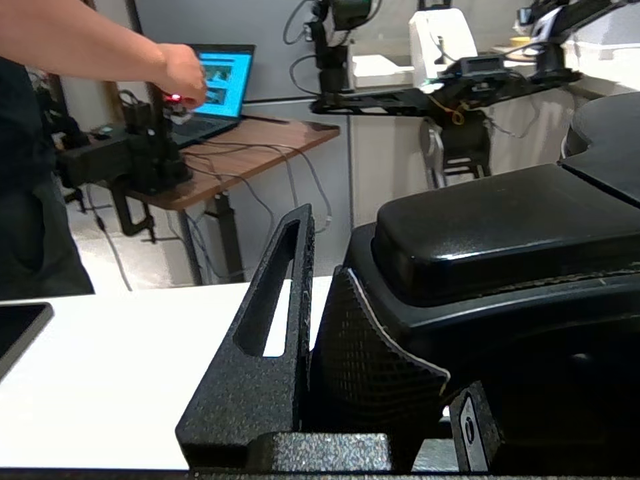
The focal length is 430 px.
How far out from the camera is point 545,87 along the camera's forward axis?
1285 millimetres

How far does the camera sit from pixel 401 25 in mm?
1831

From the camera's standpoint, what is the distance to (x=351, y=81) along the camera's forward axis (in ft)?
4.09

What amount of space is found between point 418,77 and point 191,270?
1.14 meters

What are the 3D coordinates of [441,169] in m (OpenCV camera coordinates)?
(0.352, -0.206, 1.256)

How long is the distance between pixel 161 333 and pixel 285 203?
1.34m

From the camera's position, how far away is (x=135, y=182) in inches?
31.17

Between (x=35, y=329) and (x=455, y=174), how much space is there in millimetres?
1137

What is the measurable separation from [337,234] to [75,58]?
1.40m

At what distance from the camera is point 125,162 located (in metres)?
0.76

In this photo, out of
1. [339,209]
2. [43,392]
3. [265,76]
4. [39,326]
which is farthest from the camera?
[339,209]

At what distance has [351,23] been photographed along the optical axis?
94.9 centimetres

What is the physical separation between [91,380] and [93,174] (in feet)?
1.61

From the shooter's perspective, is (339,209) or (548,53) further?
(339,209)

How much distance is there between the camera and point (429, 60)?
1.24m

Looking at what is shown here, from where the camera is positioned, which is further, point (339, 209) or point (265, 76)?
point (339, 209)

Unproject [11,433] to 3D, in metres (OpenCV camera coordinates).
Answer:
(-0.203, 0.128, 0.287)

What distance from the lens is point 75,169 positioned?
0.69 meters

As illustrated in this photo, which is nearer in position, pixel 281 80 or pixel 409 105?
pixel 409 105

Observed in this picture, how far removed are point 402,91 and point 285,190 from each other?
633 millimetres

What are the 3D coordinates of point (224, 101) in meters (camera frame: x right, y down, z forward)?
(-0.258, -0.377, 1.189)

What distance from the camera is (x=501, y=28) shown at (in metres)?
1.88

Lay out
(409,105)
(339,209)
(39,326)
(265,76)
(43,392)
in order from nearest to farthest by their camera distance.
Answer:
(43,392)
(39,326)
(409,105)
(265,76)
(339,209)
